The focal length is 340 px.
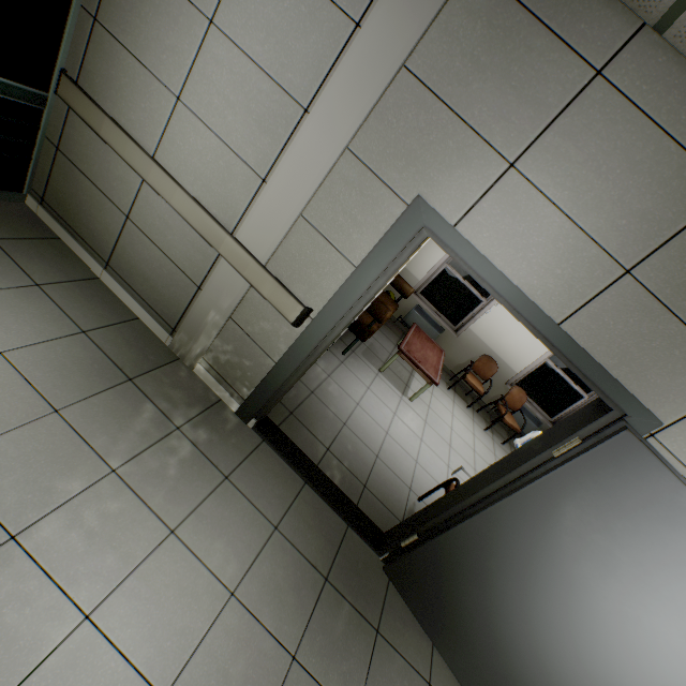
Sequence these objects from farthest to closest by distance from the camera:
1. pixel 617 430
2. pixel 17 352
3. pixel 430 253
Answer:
pixel 430 253, pixel 17 352, pixel 617 430

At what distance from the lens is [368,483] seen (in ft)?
11.1

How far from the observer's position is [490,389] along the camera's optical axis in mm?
7145

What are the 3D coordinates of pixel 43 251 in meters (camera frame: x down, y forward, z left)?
(-0.75, 2.79, 2.44)

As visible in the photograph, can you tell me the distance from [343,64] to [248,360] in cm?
203

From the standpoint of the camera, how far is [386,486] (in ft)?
11.6

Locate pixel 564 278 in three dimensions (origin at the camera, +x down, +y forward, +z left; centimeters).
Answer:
(-35, 187, -121)

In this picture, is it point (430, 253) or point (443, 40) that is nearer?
point (443, 40)

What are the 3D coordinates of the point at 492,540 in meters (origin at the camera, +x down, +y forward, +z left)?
(1.32, 2.29, -1.00)

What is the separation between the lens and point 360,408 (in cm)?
421

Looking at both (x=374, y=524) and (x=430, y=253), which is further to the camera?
(x=430, y=253)

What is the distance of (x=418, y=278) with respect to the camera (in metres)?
6.99

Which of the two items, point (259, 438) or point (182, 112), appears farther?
point (259, 438)

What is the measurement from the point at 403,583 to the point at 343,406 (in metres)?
1.81

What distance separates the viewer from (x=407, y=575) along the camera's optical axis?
2.63 metres

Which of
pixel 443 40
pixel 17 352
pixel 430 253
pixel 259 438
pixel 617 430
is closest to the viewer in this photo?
pixel 443 40

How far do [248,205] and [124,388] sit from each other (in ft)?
5.10

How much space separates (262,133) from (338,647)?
3.29m

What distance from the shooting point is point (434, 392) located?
241 inches

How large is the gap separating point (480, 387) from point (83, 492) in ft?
20.3

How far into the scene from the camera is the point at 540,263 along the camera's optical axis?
74.4 inches

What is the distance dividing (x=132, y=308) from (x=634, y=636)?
4.10 meters

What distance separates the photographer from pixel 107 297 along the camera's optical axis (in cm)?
289
